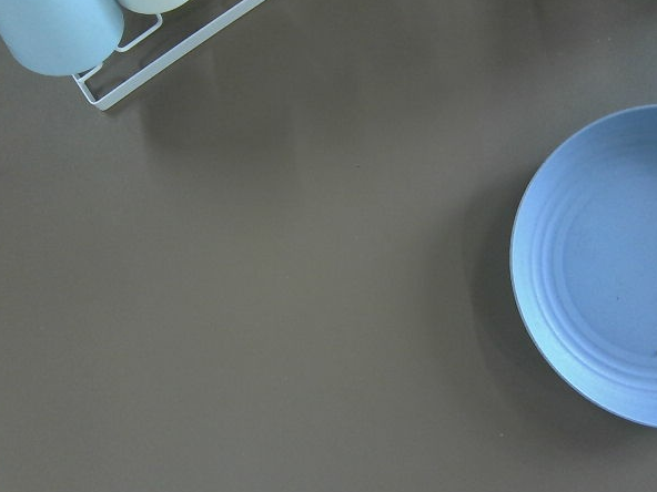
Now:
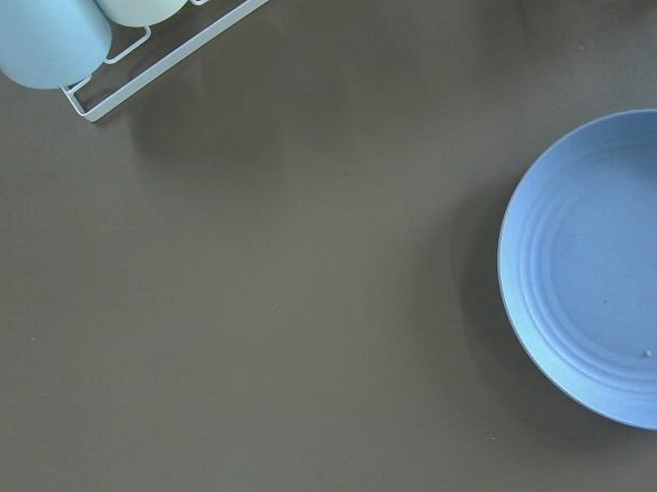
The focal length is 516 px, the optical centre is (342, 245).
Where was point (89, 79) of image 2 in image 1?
[100, 67]
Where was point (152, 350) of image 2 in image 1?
[161, 340]
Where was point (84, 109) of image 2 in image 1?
[95, 97]
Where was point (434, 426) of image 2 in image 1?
[442, 421]
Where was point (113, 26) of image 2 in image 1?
[126, 13]
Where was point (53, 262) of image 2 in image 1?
[63, 250]
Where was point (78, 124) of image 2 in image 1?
[88, 113]
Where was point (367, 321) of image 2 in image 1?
[377, 315]
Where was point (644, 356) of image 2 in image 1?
[656, 354]
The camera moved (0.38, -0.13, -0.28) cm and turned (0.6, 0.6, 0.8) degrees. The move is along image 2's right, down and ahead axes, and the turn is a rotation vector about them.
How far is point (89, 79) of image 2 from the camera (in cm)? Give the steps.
Match in image 1: (100, 67)
Lens distortion: small
Without the rotation = (100, 67) rotated by (-0.6, -0.6, -0.8) degrees = (92, 76)
Disparity in x = 92 − 89 = 3 px, too small to triangulate
Depth by eye ≈ 41.7 cm
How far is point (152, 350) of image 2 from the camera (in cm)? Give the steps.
Match in image 1: (161, 340)
Lens distortion: small
Without the rotation = (161, 340) rotated by (-0.6, -0.6, -0.8) degrees = (156, 349)
Disparity in x = 156 − 152 = 4 px, too small to triangulate
Depth by eye ≈ 39.3 cm
